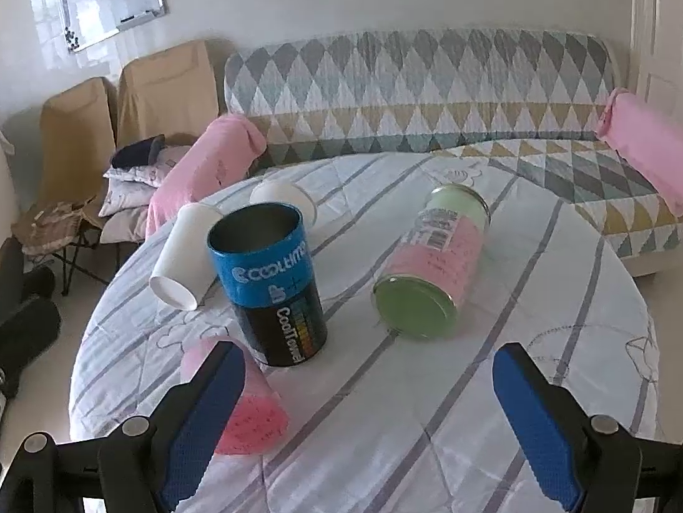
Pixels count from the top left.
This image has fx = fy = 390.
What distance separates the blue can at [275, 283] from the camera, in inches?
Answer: Approx. 9.2 in
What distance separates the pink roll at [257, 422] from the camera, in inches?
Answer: Approx. 8.3 in
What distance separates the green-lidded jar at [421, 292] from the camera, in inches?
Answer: Approx. 10.2 in
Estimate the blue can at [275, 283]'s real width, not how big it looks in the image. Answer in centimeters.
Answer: Approx. 5.9 cm
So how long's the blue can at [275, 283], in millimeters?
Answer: Approx. 120 mm
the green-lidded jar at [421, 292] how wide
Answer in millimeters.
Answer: Approx. 60 mm
